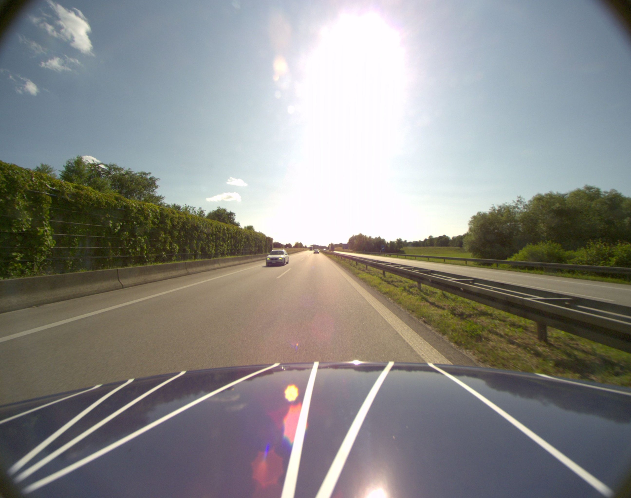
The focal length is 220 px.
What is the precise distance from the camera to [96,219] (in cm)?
1053

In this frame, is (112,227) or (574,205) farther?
(574,205)

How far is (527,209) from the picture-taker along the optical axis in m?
38.1

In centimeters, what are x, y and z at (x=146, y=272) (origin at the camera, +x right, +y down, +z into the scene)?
(-864, 106, 1127)

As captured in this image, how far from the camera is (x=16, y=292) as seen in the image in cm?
639

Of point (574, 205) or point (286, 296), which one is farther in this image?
point (574, 205)

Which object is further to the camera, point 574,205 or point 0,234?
point 574,205

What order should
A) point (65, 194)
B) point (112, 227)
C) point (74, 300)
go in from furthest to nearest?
point (112, 227), point (65, 194), point (74, 300)

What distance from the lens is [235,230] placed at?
27571 mm

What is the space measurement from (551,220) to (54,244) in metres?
53.7

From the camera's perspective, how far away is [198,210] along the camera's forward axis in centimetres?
6830

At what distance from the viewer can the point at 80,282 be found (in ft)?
26.6

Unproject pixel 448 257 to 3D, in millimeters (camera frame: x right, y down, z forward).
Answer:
(15559, 739, 26269)

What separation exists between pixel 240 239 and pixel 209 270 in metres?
12.1

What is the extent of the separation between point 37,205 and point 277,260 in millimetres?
14100

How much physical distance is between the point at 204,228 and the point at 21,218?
481 inches

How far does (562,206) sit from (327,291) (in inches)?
1852

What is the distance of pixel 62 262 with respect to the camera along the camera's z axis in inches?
355

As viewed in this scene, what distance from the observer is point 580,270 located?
13020 millimetres

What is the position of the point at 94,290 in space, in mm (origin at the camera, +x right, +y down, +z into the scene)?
(-8524, 1512, 8492)

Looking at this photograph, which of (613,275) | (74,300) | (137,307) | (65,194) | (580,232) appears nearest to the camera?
(137,307)

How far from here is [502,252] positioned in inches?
1350

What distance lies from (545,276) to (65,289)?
24380 mm
